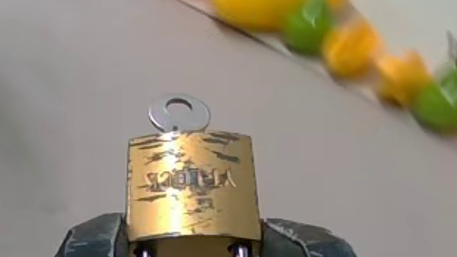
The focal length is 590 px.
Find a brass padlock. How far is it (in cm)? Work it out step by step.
Location: (192, 211)
Opposite edges: (127, 223), (260, 223)
Size in the image = 260 - 127 = 133 px
Physical size ≈ 2.3 cm
Distance = focal length · physical size / size in the image = 590 · 2.3 / 133 = 10.2 cm
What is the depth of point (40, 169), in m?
0.259
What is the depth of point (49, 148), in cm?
26.9
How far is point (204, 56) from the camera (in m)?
0.340
